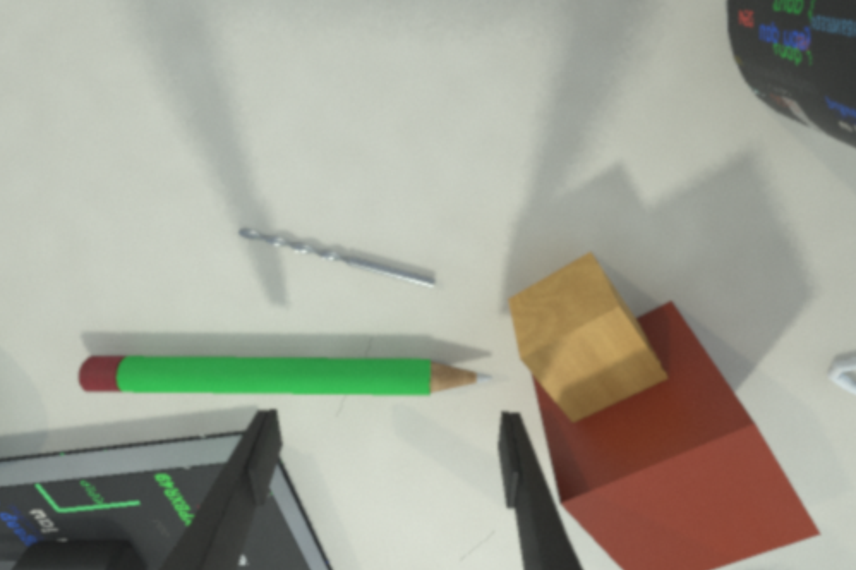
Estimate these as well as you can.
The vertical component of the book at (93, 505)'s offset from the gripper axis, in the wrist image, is 6 centimetres down.
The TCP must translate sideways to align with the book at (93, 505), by 12 centimetres to the left.
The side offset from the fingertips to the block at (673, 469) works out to 7 centimetres to the right.
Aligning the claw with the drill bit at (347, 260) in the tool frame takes 1 centimetre to the left and 4 centimetres up.
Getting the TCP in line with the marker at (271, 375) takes 4 centimetres to the left and 0 centimetres up.
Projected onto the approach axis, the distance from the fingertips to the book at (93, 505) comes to 2 centimetres.
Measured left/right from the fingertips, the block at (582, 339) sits 5 centimetres to the right.
